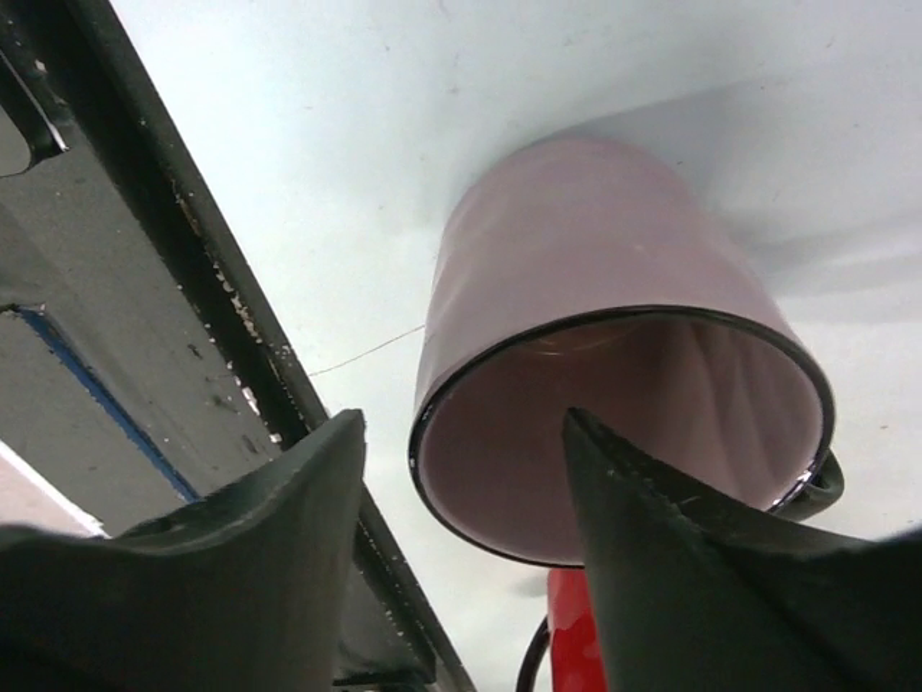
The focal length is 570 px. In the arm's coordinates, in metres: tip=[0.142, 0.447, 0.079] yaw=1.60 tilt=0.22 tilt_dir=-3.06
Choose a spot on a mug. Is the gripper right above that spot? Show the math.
Mug: pixel (576, 273)
Spot straight below the gripper: (463, 413)
Gap right in the picture ≈ 0.022 m
Gap up in the picture ≈ 0.053 m
Picture right, in the arm's axes = (cos(yaw), sin(yaw)) = (cos(1.60), sin(1.60)) = (-0.029, 1.000)
Picture up, in the arm's axes = (-sin(yaw), cos(yaw)) = (-1.000, -0.029)
Move = gap right × picture right + gap up × picture up = 0.022 × (-0.029, 1.000) + 0.053 × (-1.000, -0.029) = (-0.054, 0.020) m
New position = tip + move = (0.142, 0.447) + (-0.054, 0.020) = (0.088, 0.467) m
Length of the move = √((-0.054)² + 0.020²) = 0.058 m
Lined up (within 0.02 m)? 0.058 ≥ 0.02, so no
